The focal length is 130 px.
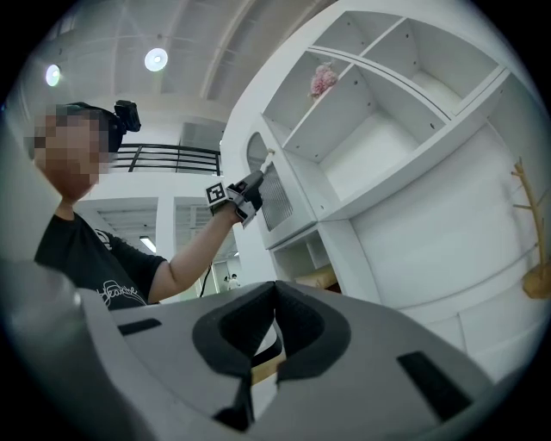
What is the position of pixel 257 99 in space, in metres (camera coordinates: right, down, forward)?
(-0.184, -1.254, 1.077)

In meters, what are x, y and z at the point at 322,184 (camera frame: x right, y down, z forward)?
(0.190, -0.136, 0.497)

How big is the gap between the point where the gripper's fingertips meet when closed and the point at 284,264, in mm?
463

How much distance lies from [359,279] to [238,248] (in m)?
1.45

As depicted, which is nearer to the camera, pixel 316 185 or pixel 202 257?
pixel 202 257

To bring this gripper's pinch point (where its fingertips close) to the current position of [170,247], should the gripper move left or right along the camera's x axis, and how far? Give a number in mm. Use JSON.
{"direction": "left", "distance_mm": 1167}

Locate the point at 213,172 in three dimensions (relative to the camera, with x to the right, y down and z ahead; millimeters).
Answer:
(-1180, -869, 2249)

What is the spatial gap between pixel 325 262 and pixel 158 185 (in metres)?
2.10

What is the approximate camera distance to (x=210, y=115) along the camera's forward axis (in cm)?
277.6

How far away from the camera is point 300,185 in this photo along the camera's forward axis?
405mm

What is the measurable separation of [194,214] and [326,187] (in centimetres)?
242.3

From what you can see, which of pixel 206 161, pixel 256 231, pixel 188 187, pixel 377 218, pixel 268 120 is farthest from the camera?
pixel 206 161

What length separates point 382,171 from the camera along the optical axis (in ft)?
1.24

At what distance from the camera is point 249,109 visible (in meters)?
1.24

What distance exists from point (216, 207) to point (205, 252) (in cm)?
13.3

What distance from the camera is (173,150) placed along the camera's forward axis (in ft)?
6.56

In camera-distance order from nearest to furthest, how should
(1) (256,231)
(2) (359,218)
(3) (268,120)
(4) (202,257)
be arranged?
1. (4) (202,257)
2. (2) (359,218)
3. (3) (268,120)
4. (1) (256,231)

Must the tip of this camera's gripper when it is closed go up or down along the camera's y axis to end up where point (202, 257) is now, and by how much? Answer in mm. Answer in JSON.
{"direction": "down", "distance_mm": 55}

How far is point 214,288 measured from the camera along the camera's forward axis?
493.4 cm

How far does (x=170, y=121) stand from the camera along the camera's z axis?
230.2 cm

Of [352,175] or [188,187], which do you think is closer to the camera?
[352,175]

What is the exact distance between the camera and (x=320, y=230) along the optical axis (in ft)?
1.17

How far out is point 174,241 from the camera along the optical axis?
1276 millimetres

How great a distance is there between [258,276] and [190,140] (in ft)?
13.30

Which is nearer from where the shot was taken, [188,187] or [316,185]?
[316,185]

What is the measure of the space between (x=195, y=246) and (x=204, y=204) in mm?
1792

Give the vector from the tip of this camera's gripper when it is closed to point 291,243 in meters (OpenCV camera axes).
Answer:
(0.066, 0.038, 0.359)
